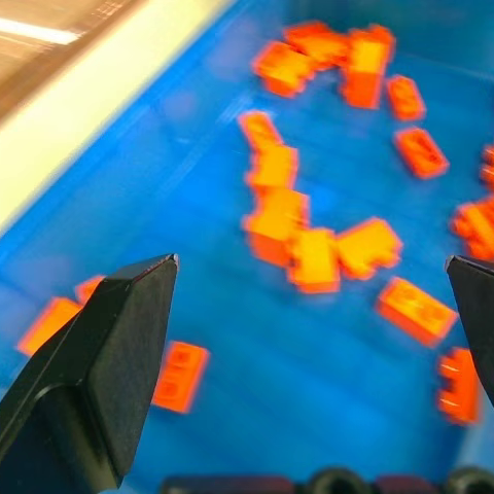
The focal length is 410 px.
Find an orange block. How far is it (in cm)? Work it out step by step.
Location: (421, 316)
Endpoints: (403, 330), (426, 293)
Apparent span = √((426 − 403)² + (330 − 293)²) = 44 px
Actual span ≈ 2.1 cm
Distance from the camera = focal length × actual span / apparent span = 410 × 2.1 / 44 = 19.6 cm
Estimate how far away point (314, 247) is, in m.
0.210
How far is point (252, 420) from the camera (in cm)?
18.5
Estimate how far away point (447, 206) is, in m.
0.231
